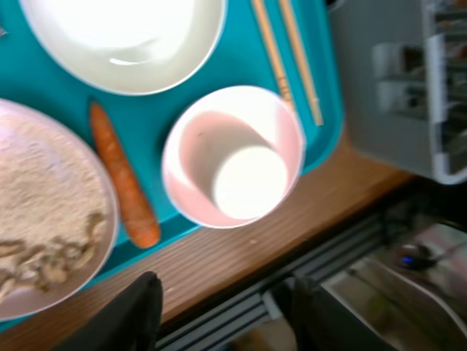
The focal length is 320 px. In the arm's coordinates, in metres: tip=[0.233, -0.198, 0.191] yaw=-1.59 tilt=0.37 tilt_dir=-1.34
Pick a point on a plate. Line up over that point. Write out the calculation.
Plate: pixel (4, 195)
Spot straight below the gripper: (145, 136)
Offset right in the picture ≈ -0.108 m
Offset up in the picture ≈ -0.035 m
Picture right, in the arm's axes = (cos(yaw), sin(yaw)) = (cos(-1.59), sin(-1.59)) = (-0.019, -1.000)
Picture up, in the arm's axes = (-sin(yaw), cos(yaw)) = (1.000, -0.019)
Move = offset right × picture right + offset up × picture up = -0.108 × (-0.019, -1.000) + (-0.035) × (1.000, -0.019) = (-0.033, 0.109) m
Goal = tip + move = (0.233, -0.198) + (-0.033, 0.109) = (0.200, -0.089) m
Distance to move = √((-0.033)² + 0.109²) = 0.114 m
Already lined up (within 0.02 m)? 0.114 ≥ 0.02, so no
